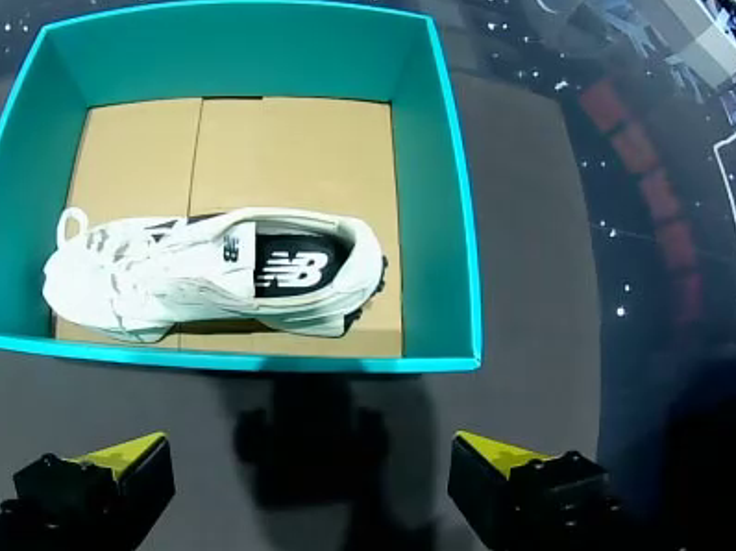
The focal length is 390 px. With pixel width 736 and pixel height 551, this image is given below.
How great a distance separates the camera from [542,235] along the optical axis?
17.75 inches

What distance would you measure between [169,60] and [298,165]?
0.176 meters

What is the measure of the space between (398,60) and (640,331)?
482mm

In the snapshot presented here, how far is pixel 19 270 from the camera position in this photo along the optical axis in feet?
0.788

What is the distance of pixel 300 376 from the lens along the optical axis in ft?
1.138

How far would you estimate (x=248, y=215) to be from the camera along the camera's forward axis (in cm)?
25.9

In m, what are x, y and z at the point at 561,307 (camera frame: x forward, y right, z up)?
(0.436, 0.237, -0.035)

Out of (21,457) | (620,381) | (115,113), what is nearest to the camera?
(21,457)

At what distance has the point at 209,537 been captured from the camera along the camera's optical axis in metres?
0.290

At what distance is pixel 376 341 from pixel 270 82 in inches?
11.31

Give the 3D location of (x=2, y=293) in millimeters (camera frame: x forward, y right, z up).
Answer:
(213, -290, -8)

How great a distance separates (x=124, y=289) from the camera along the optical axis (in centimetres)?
24.8

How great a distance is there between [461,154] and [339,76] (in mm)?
184

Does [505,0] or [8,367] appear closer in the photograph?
[8,367]

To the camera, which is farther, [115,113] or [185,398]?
[115,113]

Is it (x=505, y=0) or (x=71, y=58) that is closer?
(x=71, y=58)

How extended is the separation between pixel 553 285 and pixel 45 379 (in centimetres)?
57.4

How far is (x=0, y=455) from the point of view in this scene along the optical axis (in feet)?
0.802

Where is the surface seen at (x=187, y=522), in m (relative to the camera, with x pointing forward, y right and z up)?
(0.289, -0.164, -0.235)

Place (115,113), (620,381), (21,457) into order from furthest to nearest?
(620,381)
(115,113)
(21,457)

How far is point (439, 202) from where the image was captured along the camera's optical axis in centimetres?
30.0

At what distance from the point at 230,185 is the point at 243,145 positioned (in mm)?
49

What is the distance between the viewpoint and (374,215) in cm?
39.1
